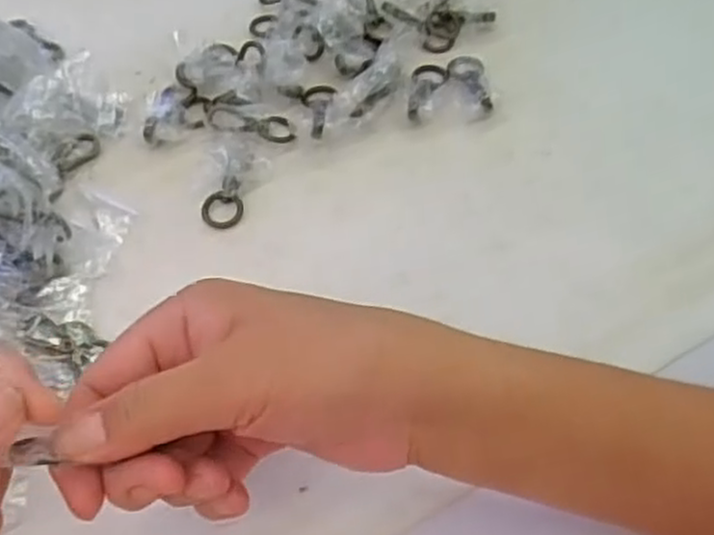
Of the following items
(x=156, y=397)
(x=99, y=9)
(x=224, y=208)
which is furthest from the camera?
(x=99, y=9)

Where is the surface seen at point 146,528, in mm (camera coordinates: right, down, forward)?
(-92, 115, 335)

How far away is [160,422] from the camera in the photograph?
256 mm

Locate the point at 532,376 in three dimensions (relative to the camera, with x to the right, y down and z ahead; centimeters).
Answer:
(6.3, 3.9, 27.4)

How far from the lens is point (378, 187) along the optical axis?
429 mm

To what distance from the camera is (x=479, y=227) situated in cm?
41.7

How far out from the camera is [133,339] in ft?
0.915

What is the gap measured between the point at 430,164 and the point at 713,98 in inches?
7.17

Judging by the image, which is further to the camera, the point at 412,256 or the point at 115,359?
the point at 412,256

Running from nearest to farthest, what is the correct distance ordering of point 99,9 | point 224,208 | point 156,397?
1. point 156,397
2. point 224,208
3. point 99,9

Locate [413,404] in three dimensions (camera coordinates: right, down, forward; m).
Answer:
(0.019, 0.047, 0.260)

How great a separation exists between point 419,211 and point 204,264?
0.120 metres

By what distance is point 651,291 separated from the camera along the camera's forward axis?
1.299 ft

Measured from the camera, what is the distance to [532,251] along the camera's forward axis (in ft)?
1.339

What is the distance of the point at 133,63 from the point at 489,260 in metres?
0.255

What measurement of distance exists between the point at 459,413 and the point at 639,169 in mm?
238

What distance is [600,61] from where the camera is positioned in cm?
48.0

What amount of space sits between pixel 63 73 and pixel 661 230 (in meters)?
0.348

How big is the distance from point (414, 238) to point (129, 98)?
0.647ft

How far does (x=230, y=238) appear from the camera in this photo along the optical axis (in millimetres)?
414

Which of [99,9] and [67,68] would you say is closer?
[67,68]

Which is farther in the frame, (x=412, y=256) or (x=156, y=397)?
(x=412, y=256)

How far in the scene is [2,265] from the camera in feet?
1.239
